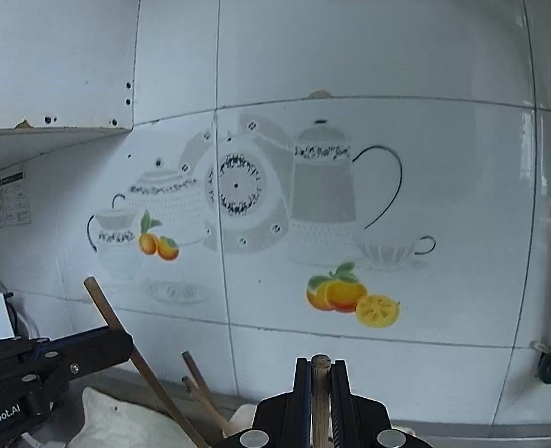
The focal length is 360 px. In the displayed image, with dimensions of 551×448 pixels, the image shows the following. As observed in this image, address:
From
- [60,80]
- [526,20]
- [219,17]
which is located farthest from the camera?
[219,17]

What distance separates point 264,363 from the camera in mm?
413

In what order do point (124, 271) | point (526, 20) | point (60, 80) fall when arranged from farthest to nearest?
1. point (124, 271)
2. point (60, 80)
3. point (526, 20)

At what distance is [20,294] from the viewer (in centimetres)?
60.1

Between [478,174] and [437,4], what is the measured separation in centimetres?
18.0

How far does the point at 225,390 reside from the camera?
44.3cm

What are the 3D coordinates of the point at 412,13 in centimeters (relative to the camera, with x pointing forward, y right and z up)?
(29.7, 12.6, 21.6)

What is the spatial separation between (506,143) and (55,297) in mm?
693

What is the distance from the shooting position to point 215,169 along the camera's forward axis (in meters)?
0.39

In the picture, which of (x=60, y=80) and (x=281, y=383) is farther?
(x=281, y=383)

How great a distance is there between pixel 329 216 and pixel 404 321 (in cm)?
13.4

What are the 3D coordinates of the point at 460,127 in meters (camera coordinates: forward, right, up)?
(0.300, 0.169, 0.097)

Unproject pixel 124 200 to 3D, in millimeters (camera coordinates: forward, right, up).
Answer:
(448, -200, 37)

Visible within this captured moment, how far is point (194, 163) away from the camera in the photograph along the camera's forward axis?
402 millimetres

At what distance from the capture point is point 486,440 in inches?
11.87

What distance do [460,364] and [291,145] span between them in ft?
0.96

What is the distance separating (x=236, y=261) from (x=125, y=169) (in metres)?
0.20

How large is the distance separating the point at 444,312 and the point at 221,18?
406 mm

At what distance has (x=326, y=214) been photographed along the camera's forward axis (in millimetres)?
358

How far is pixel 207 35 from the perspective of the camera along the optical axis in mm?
374

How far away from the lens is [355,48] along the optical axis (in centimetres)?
32.3

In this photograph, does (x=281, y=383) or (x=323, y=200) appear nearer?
(x=323, y=200)

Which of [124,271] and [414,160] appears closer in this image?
[414,160]
